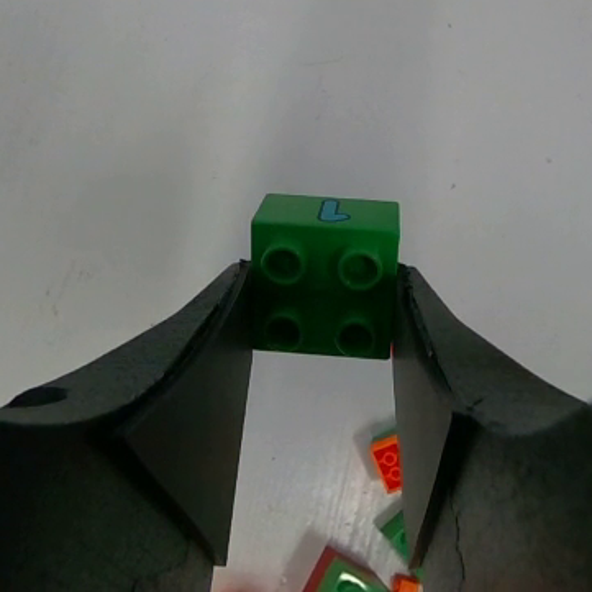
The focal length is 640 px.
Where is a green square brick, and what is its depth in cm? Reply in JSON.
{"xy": [323, 251], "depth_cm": 13.4}
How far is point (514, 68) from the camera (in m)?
0.415
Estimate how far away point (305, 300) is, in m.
0.137
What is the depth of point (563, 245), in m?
0.394
